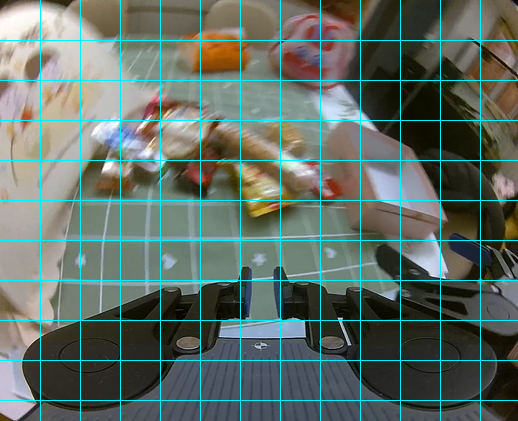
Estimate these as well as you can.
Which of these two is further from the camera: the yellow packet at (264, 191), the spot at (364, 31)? The spot at (364, 31) is the farther one.
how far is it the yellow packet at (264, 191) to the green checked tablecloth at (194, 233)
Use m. approx 0.094 m
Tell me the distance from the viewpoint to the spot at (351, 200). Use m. Maybe 0.352 m.
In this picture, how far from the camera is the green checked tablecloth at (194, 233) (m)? Somewhere near 0.262 m.
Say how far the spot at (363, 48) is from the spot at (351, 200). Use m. I get 3.205 m.
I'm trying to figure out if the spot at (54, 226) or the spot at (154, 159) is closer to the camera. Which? The spot at (54, 226) is in front.
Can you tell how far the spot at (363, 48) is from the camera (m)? Roughly 2.403 m from the viewpoint.
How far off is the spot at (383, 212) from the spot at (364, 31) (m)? I get 3.305 m.
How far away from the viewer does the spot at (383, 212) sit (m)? Close to 0.312 m.
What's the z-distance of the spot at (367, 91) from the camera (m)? Estimated at 2.051 m.
